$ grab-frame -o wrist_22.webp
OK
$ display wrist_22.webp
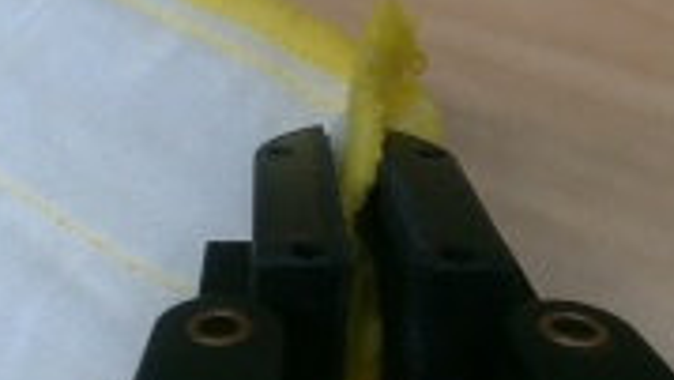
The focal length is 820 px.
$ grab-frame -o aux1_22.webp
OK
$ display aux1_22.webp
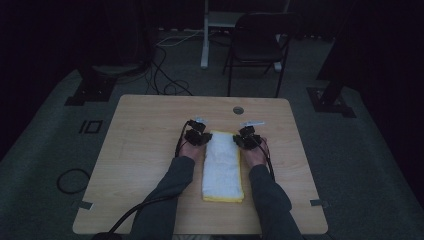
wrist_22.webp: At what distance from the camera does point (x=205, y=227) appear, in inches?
3.8
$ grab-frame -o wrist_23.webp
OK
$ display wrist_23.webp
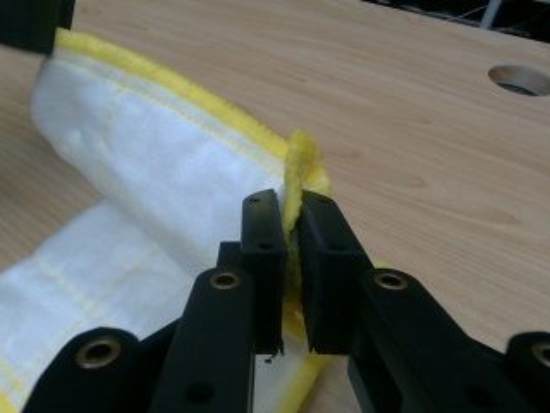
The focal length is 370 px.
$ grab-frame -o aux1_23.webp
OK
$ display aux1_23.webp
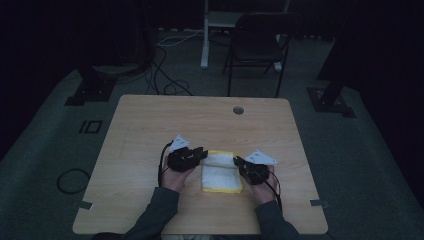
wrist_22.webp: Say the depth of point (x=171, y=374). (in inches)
2.5
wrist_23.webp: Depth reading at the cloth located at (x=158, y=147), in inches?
4.4
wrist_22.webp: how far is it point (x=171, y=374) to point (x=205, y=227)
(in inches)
1.4
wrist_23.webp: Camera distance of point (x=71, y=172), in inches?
8.6
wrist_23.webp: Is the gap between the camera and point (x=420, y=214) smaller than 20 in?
Yes
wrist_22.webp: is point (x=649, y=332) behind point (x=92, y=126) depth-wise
Yes
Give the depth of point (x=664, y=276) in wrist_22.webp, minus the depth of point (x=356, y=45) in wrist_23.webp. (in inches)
-8.5
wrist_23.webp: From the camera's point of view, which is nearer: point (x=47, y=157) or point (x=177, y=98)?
point (x=177, y=98)
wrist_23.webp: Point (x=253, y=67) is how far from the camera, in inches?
12.3
